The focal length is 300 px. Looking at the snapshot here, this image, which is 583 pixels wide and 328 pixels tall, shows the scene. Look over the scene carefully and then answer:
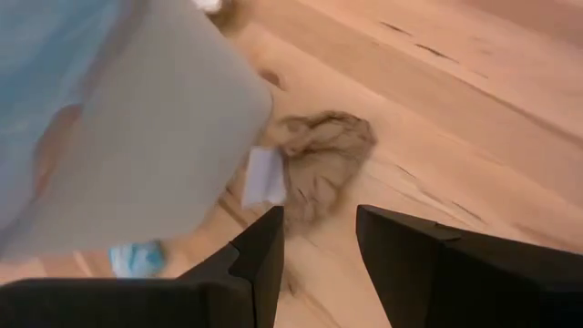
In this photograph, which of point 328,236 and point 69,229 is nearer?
point 69,229

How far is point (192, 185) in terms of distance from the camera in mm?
255

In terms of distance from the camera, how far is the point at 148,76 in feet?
0.531

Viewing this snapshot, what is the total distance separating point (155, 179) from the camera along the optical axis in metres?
0.213

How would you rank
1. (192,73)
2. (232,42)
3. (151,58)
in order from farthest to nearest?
(232,42)
(192,73)
(151,58)

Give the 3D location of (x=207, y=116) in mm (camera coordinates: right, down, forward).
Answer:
(-63, -37, 218)

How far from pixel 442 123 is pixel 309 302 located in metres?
0.188

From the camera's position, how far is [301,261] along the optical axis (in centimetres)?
26.2

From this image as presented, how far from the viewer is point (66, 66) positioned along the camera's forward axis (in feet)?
0.425

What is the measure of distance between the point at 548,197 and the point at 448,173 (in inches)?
2.58

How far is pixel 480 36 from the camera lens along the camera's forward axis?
24.1 centimetres

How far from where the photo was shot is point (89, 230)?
191mm

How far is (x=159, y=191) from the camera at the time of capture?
0.734 feet

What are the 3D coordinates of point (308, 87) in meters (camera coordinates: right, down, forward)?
(0.016, -0.077, 0.289)

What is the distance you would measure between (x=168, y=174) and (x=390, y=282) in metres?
0.189

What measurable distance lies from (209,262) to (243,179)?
0.759ft

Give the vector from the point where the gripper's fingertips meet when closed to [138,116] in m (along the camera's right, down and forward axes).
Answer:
(-0.100, -0.048, 0.061)

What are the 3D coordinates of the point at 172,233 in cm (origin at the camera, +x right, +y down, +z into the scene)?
(-11.4, 6.4, 27.7)

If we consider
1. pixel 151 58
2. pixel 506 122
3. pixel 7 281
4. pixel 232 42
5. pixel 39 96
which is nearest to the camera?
pixel 39 96

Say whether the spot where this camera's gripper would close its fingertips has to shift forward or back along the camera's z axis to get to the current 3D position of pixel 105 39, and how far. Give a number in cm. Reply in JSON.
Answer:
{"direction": "forward", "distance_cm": 2.4}

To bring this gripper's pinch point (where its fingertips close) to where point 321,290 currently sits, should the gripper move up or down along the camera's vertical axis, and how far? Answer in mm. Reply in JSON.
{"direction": "down", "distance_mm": 88}

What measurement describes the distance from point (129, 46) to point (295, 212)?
179mm

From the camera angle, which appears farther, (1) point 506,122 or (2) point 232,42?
(2) point 232,42

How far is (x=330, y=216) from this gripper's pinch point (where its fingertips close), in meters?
0.154

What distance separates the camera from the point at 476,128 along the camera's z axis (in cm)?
23.0

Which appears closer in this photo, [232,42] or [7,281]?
[232,42]

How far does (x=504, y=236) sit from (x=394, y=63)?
16.4 centimetres
